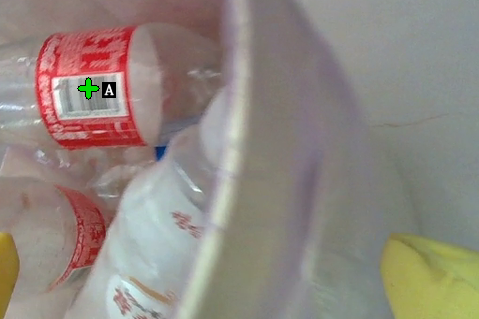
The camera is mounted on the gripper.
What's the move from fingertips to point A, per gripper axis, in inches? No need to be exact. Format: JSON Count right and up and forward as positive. {"right_in": -2, "up_in": 0, "forward_in": 3}
